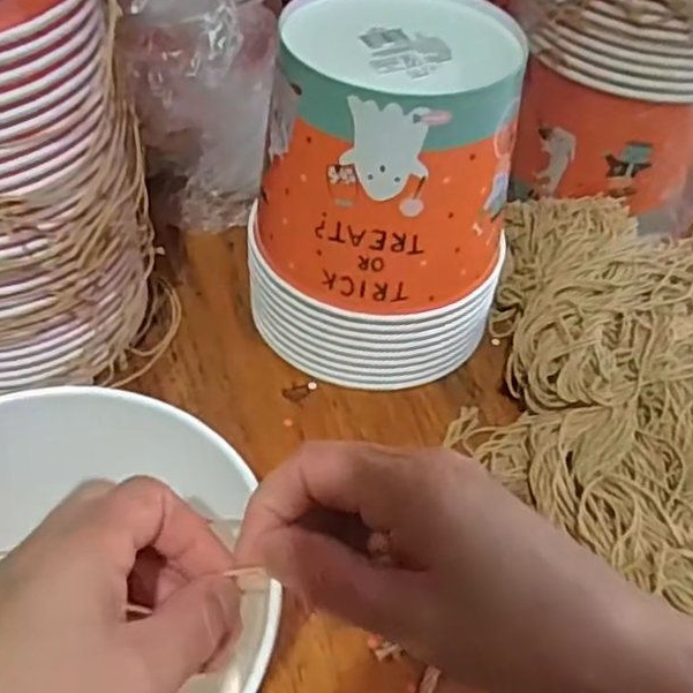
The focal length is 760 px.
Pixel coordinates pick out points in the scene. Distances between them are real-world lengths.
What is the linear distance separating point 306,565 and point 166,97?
0.380 metres

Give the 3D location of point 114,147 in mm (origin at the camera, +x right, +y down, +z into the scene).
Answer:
(-124, -106, 404)

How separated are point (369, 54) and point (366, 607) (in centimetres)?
28.7

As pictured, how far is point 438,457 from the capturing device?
250mm

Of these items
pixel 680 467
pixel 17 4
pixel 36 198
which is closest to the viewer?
pixel 17 4

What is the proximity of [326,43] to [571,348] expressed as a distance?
21.8 cm

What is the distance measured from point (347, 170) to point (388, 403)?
0.156 metres

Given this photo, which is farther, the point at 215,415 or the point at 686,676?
the point at 215,415

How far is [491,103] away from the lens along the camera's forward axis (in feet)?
1.260

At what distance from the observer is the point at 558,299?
480mm

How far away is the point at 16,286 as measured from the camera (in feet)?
1.294

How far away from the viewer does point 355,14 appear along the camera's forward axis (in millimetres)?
419

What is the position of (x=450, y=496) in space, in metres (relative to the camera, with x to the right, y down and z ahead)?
(0.032, 0.046, 0.234)

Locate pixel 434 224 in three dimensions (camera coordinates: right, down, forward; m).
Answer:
(0.047, -0.065, 0.406)

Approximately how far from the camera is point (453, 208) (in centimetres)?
40.5

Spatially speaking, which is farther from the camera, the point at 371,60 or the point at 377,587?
the point at 371,60

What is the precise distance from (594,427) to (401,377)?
4.68 inches

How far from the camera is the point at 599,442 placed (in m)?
0.430

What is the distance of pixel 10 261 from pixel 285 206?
0.146 meters

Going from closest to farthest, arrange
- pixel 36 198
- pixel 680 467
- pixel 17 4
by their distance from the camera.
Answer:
pixel 17 4, pixel 36 198, pixel 680 467

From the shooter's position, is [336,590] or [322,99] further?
[322,99]

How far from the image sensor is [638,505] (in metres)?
0.402

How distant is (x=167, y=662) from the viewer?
20.9 centimetres
